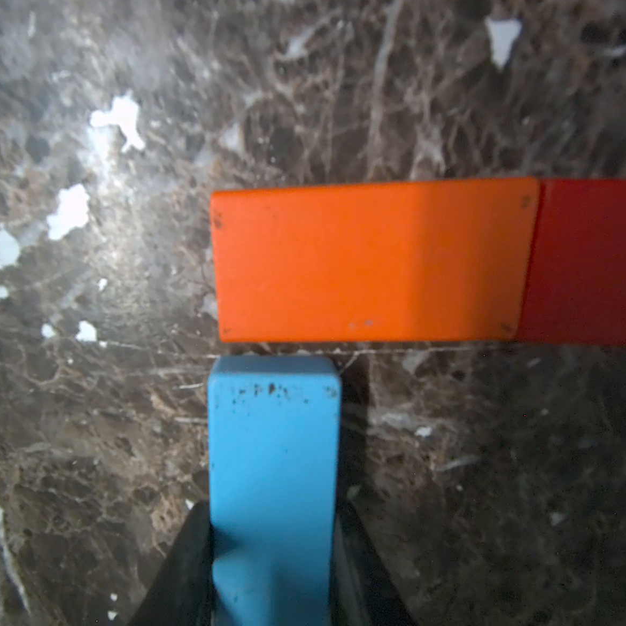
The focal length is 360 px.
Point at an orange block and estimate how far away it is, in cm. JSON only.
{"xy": [386, 261], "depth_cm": 7.0}
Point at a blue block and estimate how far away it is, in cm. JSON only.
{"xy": [276, 397], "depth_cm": 7.7}
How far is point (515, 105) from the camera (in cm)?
7.4
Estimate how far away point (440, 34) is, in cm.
7.2
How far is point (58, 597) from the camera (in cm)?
12.2
